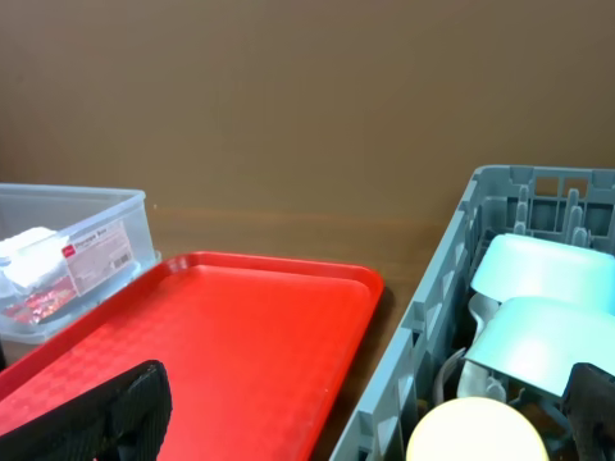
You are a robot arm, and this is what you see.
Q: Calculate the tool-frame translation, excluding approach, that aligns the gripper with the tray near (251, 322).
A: left: 0.123 meters, then down: 0.195 meters
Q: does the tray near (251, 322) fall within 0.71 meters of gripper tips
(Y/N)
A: Y
